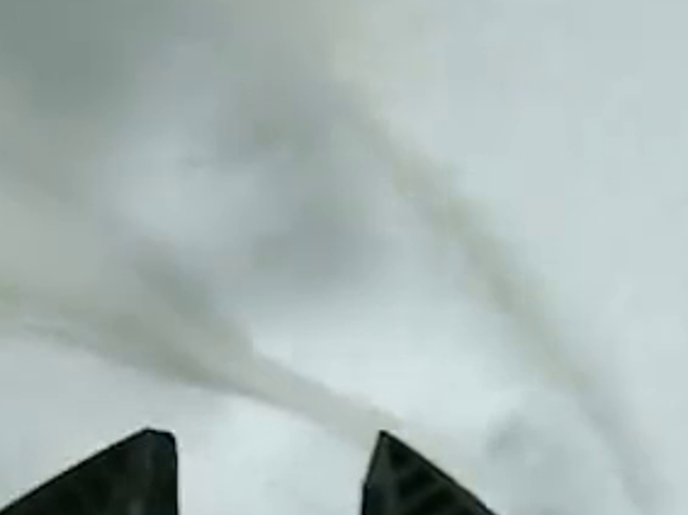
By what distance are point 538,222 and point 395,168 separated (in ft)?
0.08

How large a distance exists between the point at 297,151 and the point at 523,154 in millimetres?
34

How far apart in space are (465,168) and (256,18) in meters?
0.04

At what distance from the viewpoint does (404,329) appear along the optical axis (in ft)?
0.56

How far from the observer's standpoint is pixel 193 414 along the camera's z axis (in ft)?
0.56

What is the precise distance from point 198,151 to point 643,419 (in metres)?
0.08

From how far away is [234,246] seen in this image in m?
0.16

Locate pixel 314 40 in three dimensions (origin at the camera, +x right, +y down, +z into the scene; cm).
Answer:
(-0.4, -3.1, 15.9)

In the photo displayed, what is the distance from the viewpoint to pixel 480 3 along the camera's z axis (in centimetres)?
16.1

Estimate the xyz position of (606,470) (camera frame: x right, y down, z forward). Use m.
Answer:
(0.042, 0.035, 0.181)

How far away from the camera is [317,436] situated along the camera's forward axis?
173 mm

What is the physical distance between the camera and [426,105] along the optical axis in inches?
6.42

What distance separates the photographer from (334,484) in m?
0.17

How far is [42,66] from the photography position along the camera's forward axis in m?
0.15

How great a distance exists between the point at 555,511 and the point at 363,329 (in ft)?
0.15

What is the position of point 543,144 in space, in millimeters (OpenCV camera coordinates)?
(29, -17, 167)

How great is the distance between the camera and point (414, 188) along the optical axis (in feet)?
0.54

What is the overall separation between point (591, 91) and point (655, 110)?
0.033ft
